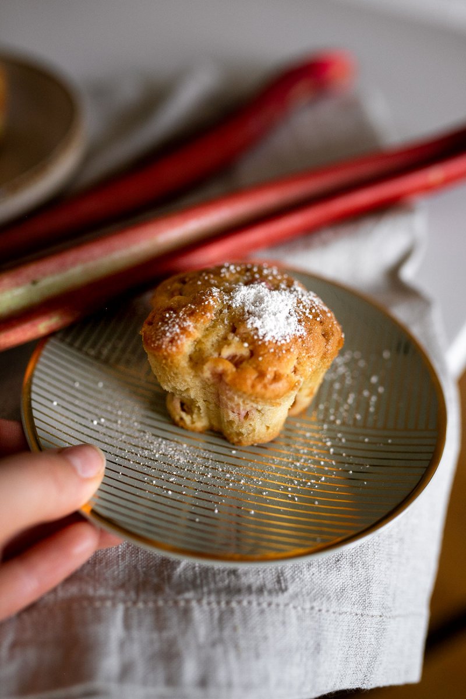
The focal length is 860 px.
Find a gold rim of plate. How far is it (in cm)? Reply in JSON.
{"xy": [273, 462], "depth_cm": 28.7}
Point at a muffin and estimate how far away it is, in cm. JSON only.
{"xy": [239, 349], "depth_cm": 27.9}
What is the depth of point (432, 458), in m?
0.28
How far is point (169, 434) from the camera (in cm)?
29.2
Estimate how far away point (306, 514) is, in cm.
26.9
